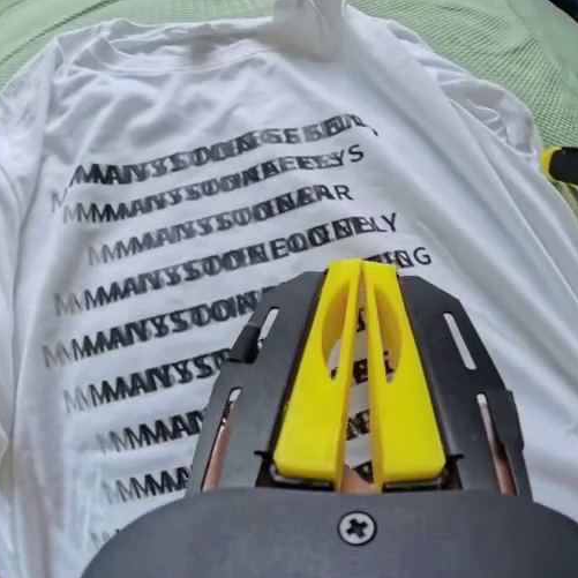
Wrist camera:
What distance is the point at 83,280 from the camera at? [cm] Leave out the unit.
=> 18.8
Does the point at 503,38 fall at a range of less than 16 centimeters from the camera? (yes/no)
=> No.
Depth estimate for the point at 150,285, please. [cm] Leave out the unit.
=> 18.8
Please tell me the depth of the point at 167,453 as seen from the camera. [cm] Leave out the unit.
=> 16.0
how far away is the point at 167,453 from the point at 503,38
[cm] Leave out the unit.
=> 65.7
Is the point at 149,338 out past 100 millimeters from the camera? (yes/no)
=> Yes.
